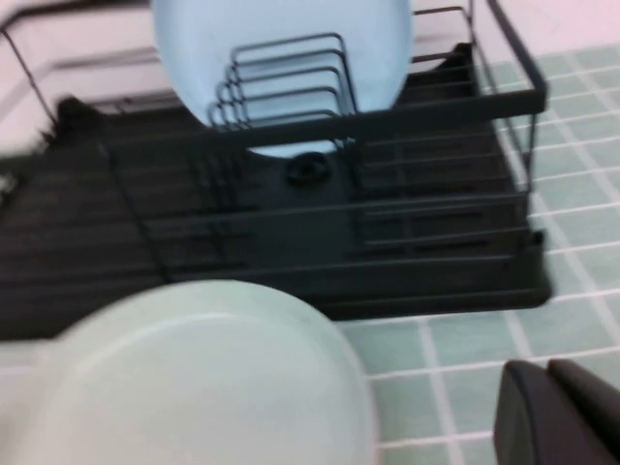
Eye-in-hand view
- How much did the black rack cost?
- I can't tell what the rack cost from a photo.
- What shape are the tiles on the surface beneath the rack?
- Four-sided, roughly rectangular
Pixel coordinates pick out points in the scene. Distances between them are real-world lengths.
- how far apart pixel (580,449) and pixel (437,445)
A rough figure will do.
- 18 centimetres
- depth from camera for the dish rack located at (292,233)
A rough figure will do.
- 36 centimetres
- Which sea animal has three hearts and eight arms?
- An octopus
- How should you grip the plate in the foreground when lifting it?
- Gently, by its rim
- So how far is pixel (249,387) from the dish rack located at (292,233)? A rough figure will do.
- 11 centimetres
